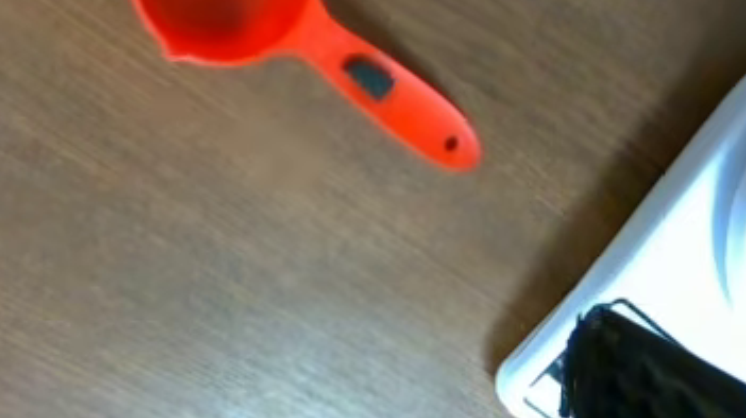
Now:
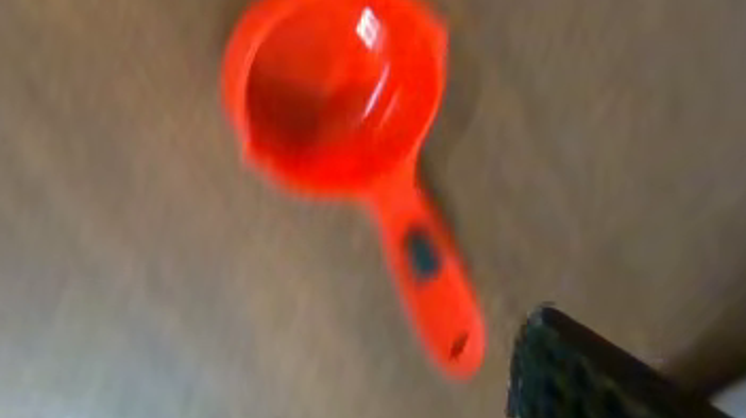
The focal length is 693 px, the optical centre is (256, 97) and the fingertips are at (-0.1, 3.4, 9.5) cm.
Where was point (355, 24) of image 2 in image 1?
out of view
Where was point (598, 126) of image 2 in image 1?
out of view
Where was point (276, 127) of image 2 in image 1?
[196, 26]
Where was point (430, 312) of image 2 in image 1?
[407, 123]
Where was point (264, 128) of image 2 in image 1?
[189, 26]
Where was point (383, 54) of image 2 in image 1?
out of view
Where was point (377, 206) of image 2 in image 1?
[307, 50]
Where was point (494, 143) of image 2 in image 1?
out of view
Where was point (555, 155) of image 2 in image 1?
out of view
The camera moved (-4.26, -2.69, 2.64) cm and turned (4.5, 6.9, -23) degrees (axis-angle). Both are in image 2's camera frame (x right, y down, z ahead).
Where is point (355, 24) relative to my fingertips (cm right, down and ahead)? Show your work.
Same point in image 1: out of view, so can't triangulate
Depth ≈ 19.3 cm
Right of the camera = (x − centre x) × depth / focal length = (355 − 256) × 19.3 / 693 = 2.8 cm
Down from the camera = (y − centre y) × depth / focal length = (24 − 97) × 19.3 / 693 = -2.0 cm
Offset = (right, down, depth) − fingertips = (2.8, -2.0, 19.3) − (-0.1, 3.4, 9.5) = (2.9, -5.4, 9.8) cm
Is that point where the fingertips would close? no
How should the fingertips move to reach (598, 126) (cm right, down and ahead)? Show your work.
Same point in image 1: out of view, so can't triangulate
Depth ≈ 23.4 cm
Right of the camera = (x − centre x) × depth / focal length = (598 − 256) × 23.4 / 693 = 11.5 cm
Down from the camera = (y − centre y) × depth / focal length = (126 − 97) × 23.4 / 693 = 1.0 cm
Offset = (right, down, depth) − fingertips = (11.5, 1.0, 23.4) − (-0.1, 3.4, 9.5) = (11.6, -2.4, 13.9) cm
Is that point where the fingertips would close? no
